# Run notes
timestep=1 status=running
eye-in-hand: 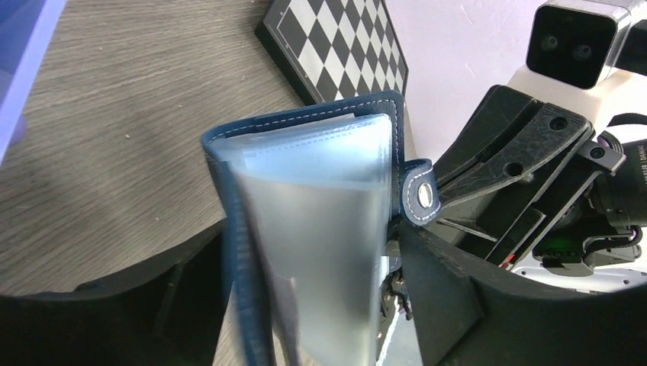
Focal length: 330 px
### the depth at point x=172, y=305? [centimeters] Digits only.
8.3

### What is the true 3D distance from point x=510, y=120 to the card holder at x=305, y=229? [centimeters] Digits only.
13.8

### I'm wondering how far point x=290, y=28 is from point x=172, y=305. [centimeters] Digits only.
28.7

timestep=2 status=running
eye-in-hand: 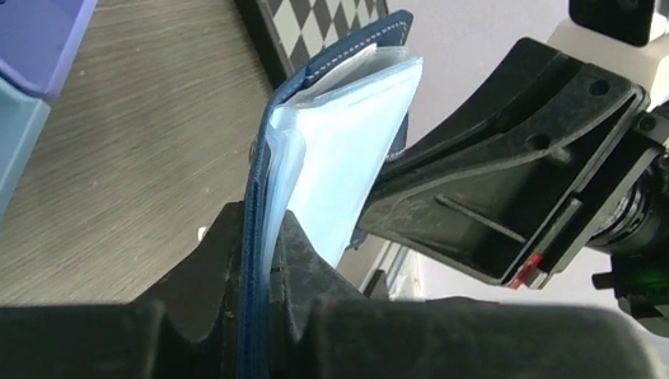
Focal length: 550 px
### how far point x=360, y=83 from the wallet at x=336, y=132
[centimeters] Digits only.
1.8

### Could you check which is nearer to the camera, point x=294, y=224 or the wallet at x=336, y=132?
point x=294, y=224

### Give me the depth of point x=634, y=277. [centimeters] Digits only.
33.3

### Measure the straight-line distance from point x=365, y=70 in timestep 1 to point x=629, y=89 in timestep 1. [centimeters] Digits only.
31.4

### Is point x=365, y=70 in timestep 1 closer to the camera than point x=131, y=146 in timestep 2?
Nope.

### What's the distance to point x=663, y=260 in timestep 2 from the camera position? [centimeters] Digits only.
32.6

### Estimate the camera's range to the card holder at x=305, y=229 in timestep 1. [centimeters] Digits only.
11.1

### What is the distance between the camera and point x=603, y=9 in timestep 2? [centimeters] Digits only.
25.3

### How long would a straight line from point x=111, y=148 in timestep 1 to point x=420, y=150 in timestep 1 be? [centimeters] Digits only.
67.8

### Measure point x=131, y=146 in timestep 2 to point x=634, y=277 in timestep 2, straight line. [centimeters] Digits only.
28.7

